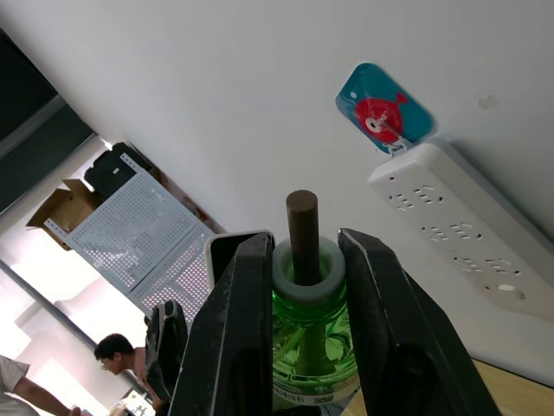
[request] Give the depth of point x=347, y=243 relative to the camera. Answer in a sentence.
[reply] The camera is 0.091 metres from point x=347, y=243.
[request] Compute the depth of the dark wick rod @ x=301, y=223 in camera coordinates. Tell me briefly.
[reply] 0.079 metres or so.
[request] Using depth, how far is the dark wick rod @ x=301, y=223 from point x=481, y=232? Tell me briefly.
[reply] approx 0.220 metres
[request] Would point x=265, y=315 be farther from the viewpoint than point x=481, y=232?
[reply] No.
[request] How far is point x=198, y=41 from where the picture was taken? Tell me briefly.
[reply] Depth: 0.399 metres.
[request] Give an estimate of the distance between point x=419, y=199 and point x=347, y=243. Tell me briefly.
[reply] Approximately 0.197 metres.
